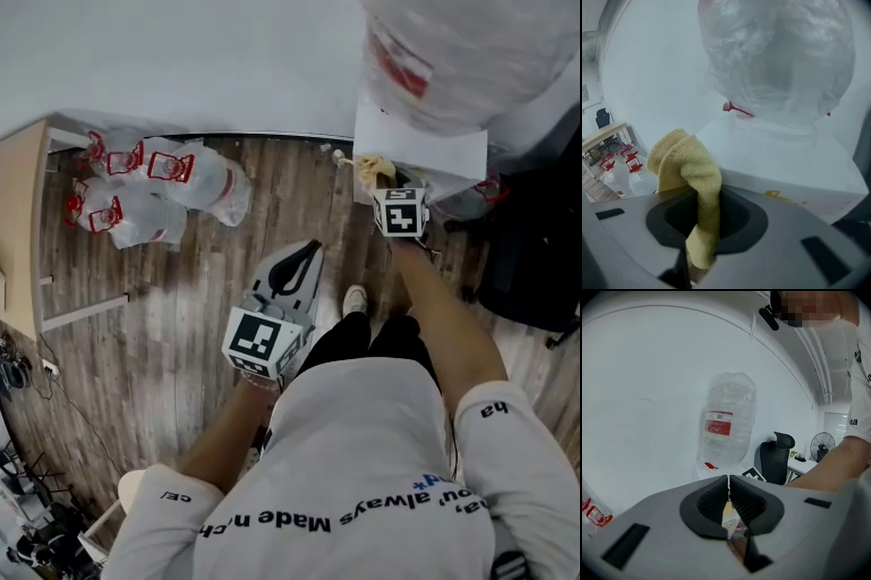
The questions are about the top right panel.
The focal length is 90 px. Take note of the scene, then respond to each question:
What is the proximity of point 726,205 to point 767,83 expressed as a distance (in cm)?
12.9

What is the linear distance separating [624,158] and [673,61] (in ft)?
3.072

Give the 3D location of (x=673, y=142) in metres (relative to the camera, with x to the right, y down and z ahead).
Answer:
(-0.054, -0.002, 0.086)

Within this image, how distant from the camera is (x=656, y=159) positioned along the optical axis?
0.256ft

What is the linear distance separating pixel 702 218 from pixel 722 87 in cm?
16.8

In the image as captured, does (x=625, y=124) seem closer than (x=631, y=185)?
No

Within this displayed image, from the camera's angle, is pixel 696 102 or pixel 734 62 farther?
pixel 696 102

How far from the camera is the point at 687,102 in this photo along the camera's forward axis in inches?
14.17

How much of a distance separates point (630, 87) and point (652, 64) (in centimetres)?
43.3

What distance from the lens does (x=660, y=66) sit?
306 millimetres

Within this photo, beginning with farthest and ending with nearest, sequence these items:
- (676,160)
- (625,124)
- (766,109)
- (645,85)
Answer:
1. (625,124)
2. (645,85)
3. (766,109)
4. (676,160)

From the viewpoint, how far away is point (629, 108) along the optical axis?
1.993 feet

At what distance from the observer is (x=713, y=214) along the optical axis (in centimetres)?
8.9

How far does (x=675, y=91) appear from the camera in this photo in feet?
1.161

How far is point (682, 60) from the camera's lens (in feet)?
0.867

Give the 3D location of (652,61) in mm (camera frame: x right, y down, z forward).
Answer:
(-382, -459, 300)

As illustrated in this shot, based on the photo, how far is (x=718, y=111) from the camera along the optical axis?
0.330 m

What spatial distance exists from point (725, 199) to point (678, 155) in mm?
64

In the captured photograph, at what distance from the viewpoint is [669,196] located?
66 millimetres

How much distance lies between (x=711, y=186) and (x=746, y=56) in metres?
0.134

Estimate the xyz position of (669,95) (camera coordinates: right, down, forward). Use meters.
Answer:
(-0.280, -0.249, 0.380)

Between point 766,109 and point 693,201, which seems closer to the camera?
point 693,201

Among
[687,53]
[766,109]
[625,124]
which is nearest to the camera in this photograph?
[766,109]
